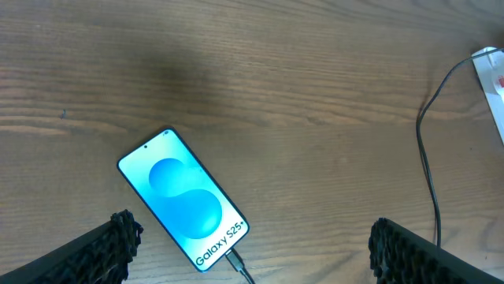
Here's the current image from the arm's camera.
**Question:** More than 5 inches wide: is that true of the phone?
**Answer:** no

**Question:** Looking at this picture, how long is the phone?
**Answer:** I'd guess 6.1 inches.

